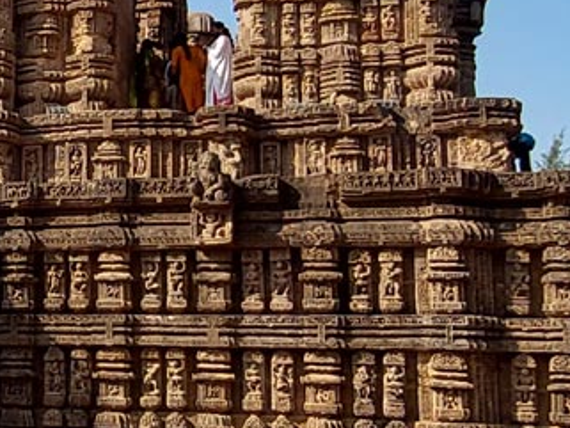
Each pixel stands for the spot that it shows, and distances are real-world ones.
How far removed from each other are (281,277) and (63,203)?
1835 mm

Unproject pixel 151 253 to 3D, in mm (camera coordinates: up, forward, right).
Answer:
(-305, 9022, -1064)

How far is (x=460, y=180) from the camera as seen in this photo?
8534 mm

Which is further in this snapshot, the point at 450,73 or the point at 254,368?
the point at 450,73

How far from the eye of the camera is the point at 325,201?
29.1ft

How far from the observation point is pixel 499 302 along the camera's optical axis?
875 centimetres

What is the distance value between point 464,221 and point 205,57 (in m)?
5.01

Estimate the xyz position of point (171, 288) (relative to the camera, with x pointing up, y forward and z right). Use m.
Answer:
(-0.58, 8.94, -0.90)

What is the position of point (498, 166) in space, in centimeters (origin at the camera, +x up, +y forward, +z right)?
(39, 955, 170)

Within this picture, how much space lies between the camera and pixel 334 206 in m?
8.87

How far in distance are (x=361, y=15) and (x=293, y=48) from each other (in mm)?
708

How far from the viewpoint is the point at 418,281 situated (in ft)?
28.6

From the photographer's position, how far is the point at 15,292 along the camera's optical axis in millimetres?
9091

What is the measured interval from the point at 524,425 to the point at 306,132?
3.15 metres

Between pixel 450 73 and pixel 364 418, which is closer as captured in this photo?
pixel 364 418

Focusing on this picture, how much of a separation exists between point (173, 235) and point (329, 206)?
123 cm

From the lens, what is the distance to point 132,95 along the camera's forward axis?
1204 cm

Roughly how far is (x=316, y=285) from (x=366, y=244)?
483mm

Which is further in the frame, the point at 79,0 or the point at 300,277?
the point at 79,0

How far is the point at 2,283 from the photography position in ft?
30.0

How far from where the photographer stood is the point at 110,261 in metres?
9.00
